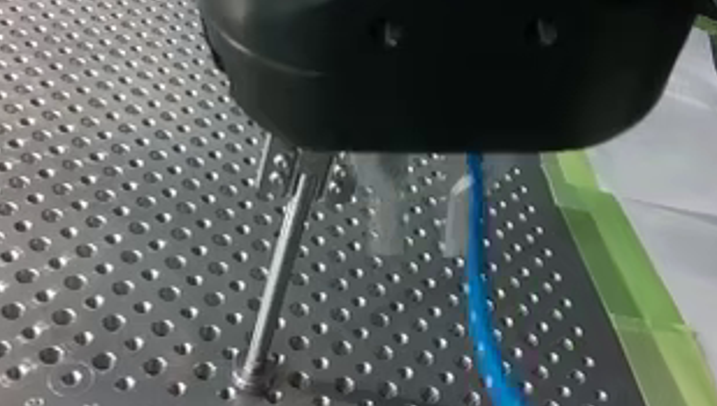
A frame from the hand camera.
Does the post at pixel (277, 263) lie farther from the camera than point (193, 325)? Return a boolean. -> false
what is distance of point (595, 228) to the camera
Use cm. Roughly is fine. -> roughly 45 centimeters
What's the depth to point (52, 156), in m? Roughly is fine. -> roughly 0.37 meters
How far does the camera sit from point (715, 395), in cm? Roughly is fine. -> roughly 36 centimeters
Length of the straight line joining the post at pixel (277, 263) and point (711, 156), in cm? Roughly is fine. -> roughly 49 centimeters
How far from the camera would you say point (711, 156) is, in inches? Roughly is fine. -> roughly 24 inches
